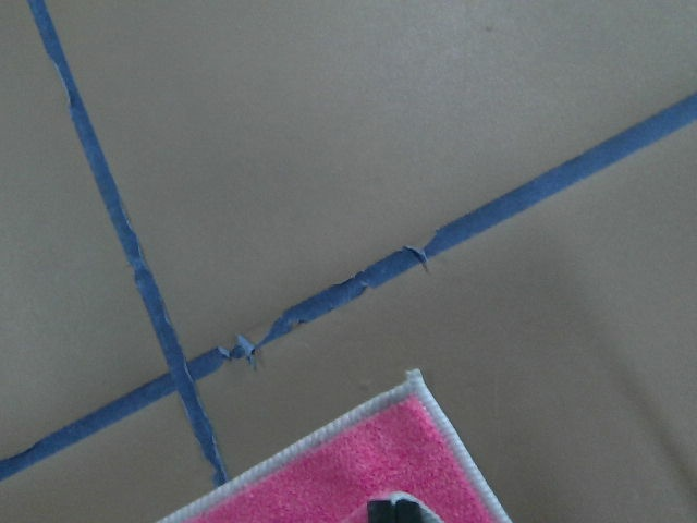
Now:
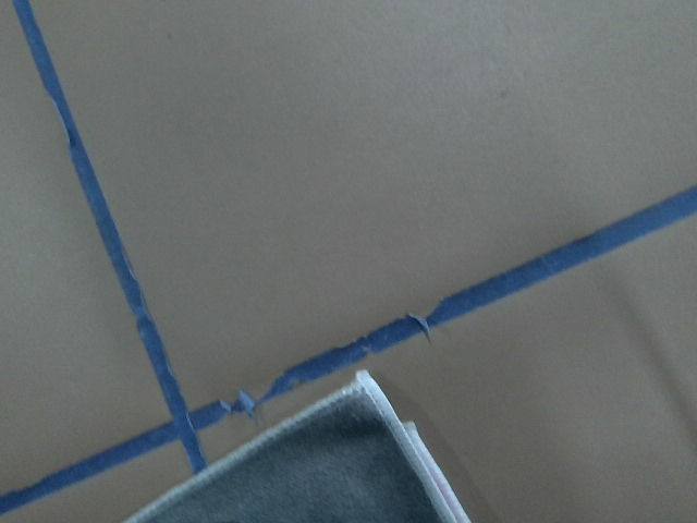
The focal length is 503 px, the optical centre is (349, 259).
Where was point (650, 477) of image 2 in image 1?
[657, 392]
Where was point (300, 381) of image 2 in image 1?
[299, 322]
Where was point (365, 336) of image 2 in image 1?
[363, 271]
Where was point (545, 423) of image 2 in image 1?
[547, 344]
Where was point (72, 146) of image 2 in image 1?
[71, 109]
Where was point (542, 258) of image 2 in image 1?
[536, 181]
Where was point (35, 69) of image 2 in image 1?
[35, 40]
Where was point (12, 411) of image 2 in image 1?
[6, 375]
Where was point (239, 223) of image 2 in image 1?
[235, 171]
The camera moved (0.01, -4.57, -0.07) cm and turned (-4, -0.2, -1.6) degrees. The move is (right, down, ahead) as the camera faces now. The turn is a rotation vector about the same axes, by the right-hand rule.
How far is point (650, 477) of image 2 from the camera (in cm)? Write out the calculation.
Same point in image 1: (657, 392)
Lens distortion: small
Without the rotation = (657, 392) rotated by (4, 0.2, 1.6) degrees = (651, 364)
Shift in y = 364 - 477 = -113 px
Pixels from centre = 364 - 259 = 105 px
Depth = (focal length * move down - pixels from centre * move ahead) / shift = (503 * (-4.57) - 105 * (-0.07)) / (-113) = (-2298.71 - (-7.35)) / (-113) = -2291.36 / (-113) = 20.3 cm
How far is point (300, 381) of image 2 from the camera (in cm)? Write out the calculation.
Same point in image 1: (299, 322)
Lens distortion: small
Without the rotation = (299, 322) rotated by (4, 0.2, 1.6) degrees = (300, 285)
Shift in y = 285 - 381 = -96 px
Pixels from centre = 285 - 259 = 26 px
Depth = (focal length * move down - pixels from centre * move ahead) / shift = (503 * (-4.57) - 26 * (-0.07)) / (-96) = (-2298.71 - (-1.82)) / (-96) = -2296.89 / (-96) = 23.9 cm
